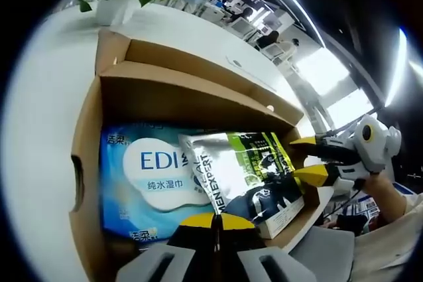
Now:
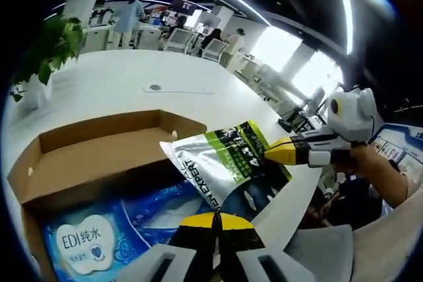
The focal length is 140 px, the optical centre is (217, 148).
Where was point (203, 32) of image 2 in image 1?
[262, 29]
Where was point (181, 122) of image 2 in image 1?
[279, 101]
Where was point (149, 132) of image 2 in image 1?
[245, 96]
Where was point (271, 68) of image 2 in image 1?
[312, 87]
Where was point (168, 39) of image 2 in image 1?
[228, 24]
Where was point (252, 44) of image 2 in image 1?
[302, 57]
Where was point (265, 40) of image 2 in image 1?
[315, 59]
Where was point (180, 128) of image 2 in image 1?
[277, 105]
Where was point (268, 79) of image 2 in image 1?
[306, 97]
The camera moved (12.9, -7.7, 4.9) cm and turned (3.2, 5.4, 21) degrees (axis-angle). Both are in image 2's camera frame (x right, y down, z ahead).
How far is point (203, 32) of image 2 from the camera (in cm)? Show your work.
Match in image 1: (262, 29)
Lens distortion: too large to triangulate
Depth by eye ≈ 255.7 cm
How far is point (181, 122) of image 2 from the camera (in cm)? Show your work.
Match in image 1: (279, 101)
Lens distortion: too large to triangulate
Depth by eye ≈ 23.5 cm
